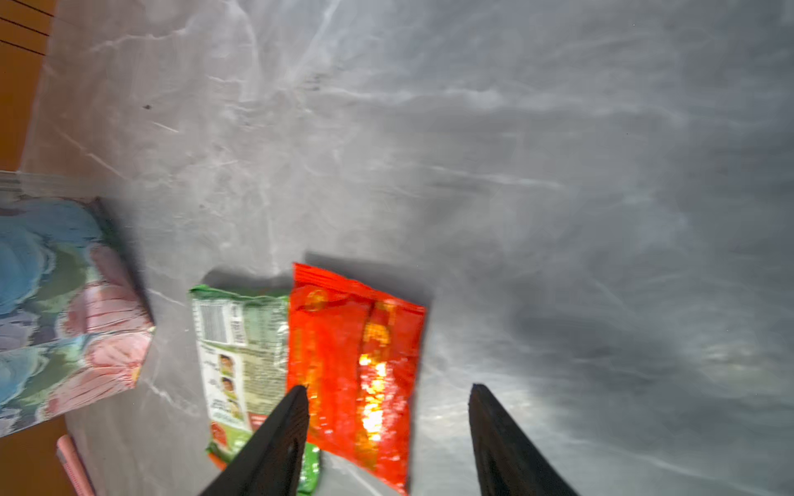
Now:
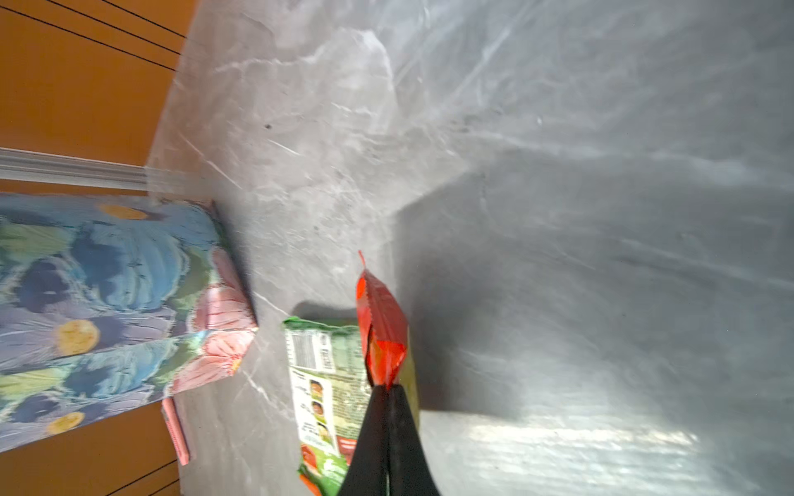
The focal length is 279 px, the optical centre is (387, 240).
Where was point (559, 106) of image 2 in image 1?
[382, 58]
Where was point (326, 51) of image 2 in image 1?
[196, 22]
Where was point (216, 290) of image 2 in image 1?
[96, 289]
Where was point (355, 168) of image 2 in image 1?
[231, 138]
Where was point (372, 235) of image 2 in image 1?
[251, 203]
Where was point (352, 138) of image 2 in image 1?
[226, 108]
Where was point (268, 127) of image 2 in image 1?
[148, 107]
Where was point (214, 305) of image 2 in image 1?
[94, 305]
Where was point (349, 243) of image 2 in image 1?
[232, 215]
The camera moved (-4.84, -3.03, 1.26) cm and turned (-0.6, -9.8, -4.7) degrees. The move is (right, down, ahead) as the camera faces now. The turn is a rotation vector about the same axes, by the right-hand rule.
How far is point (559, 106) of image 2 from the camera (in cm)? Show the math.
In image 1: (382, 58)
Lens distortion: small, but non-square pixels can throw off triangulation
Depth ≈ 12.4 cm
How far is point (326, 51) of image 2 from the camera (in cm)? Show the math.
In image 1: (196, 22)
Lens distortion: small, but non-square pixels can throw off triangulation
Depth ≈ 22.9 cm
